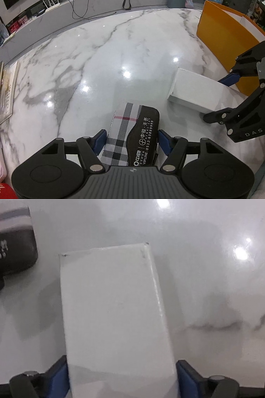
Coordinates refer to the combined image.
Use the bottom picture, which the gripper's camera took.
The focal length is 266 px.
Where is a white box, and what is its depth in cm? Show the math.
Location: (115, 324)
Opposite edges: (66, 350), (169, 337)
Size in the image = sqrt((169 - 66)^2 + (350 - 337)^2) = 104 px
True size: about 5.1 cm
Depth = focal length * true size / size in the image = 266 * 5.1 / 104 = 13.0 cm
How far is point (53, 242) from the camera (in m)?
0.19
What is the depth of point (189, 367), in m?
0.12
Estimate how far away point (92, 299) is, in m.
0.14
